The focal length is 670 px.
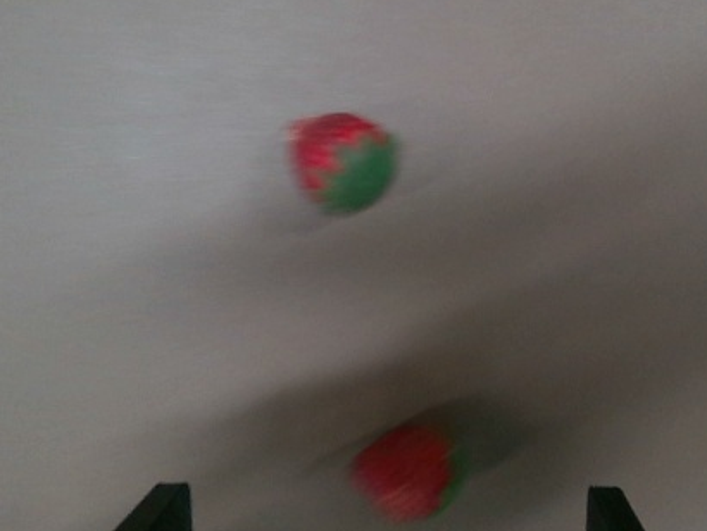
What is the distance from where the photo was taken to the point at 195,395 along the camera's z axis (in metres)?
0.235

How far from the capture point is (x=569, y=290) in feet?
0.776

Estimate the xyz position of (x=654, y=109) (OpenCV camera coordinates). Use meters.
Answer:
(0.109, -0.056, 0.229)

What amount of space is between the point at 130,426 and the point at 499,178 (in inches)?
5.96

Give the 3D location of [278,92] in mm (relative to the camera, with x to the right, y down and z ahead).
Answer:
(-24, -57, 222)

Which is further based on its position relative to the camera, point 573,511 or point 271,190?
point 573,511

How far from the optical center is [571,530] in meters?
0.250

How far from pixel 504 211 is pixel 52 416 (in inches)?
6.56

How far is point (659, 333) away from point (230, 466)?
0.536ft

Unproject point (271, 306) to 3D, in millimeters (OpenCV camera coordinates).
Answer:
(-27, 14, 232)

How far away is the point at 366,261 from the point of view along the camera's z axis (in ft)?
0.760

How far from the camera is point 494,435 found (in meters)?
0.243

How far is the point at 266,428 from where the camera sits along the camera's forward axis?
23.8 cm

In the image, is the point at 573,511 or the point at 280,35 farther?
the point at 573,511

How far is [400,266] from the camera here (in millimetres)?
232

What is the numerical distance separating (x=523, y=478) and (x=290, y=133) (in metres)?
0.151

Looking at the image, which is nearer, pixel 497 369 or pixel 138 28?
pixel 138 28

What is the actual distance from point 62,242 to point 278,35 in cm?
9.6

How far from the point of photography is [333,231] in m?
0.230

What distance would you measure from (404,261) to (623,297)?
0.083 m

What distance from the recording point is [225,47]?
0.220 m
